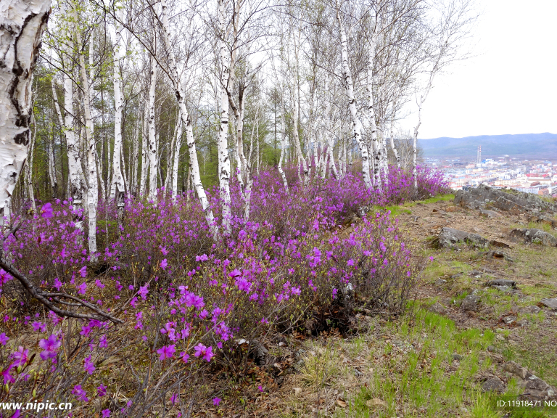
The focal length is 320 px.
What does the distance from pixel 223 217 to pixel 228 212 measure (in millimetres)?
127

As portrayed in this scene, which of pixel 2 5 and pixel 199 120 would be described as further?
pixel 199 120

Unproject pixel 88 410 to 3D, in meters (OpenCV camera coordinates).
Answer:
(-1.31, 1.40, 2.29)

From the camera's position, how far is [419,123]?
12.8 m

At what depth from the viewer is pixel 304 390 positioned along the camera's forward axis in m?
2.62

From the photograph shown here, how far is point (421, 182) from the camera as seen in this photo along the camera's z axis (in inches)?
509

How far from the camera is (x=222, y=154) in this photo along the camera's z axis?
587cm

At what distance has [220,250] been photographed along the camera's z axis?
501cm

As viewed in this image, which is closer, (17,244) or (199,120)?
(17,244)

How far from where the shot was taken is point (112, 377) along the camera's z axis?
2.92 metres

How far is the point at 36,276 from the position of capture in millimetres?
4649

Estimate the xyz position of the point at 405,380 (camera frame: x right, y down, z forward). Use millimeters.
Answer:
(992, 1332, 2474)

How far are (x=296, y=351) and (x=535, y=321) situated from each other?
269 centimetres

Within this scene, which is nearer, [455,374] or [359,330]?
[455,374]

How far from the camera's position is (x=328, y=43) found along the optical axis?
522 inches

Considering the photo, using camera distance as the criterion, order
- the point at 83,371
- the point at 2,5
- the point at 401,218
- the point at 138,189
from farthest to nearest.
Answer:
the point at 138,189 > the point at 401,218 > the point at 83,371 > the point at 2,5

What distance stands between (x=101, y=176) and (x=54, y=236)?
6136mm

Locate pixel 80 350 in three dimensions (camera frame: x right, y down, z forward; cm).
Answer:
(-126, 90, 212)

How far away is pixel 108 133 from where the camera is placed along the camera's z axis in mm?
16391

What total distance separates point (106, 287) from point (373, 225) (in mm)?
4208

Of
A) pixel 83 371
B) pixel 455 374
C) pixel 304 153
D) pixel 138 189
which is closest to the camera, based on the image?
pixel 83 371

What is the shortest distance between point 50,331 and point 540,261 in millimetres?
7235

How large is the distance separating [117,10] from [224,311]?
6314mm
